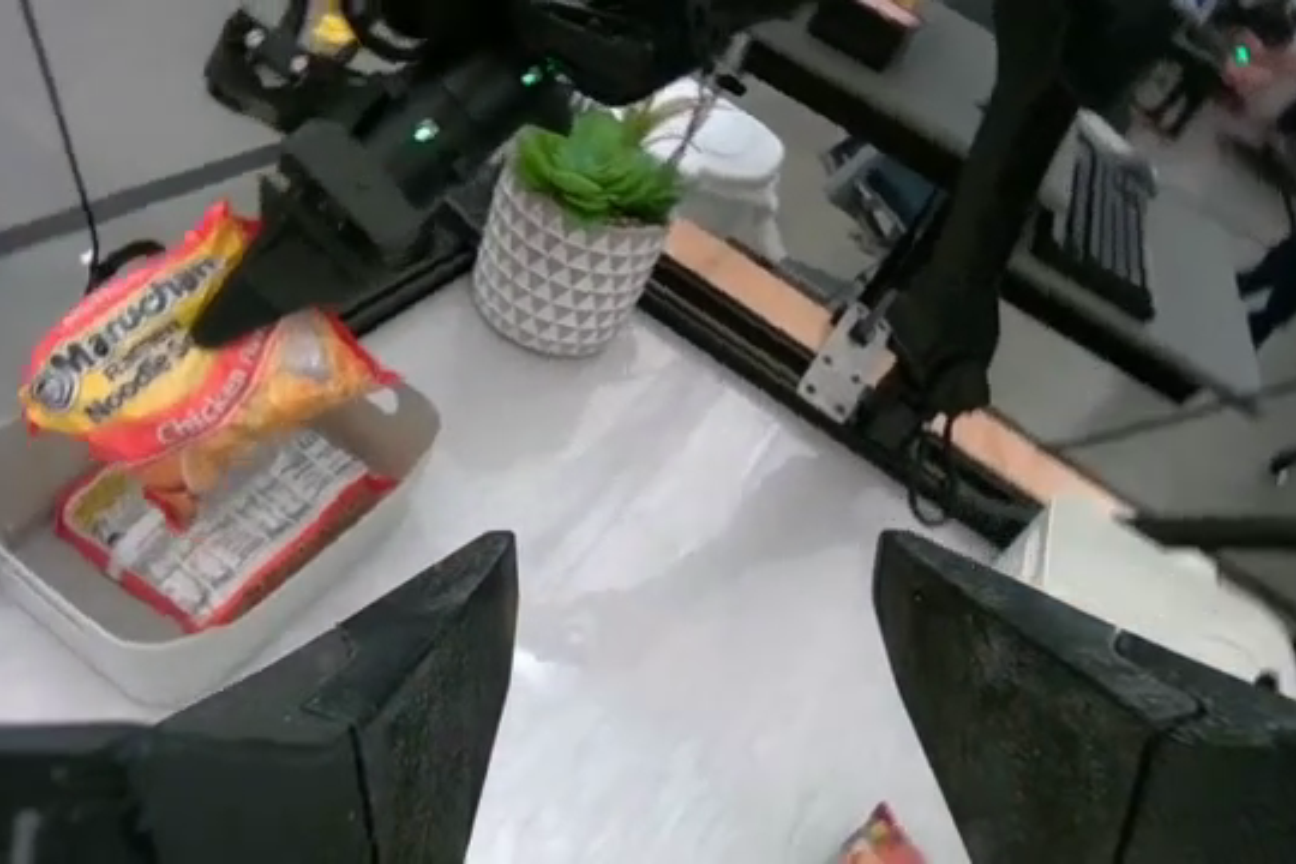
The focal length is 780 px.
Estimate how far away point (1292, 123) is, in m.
3.92
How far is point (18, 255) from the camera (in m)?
1.55
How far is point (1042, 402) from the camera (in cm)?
224.4
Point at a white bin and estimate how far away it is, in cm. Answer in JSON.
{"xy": [6, 471], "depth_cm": 35.5}
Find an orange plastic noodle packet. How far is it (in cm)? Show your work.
Pixel: (176, 406)
Opposite edges: (121, 275), (250, 454)
Apparent size = sqrt((250 - 121)**2 + (454 - 275)**2) = 221 px
True size ~ 9.3 cm
Depth = focal length * true size / apparent size = 780 * 9.3 / 221 = 32.8 cm
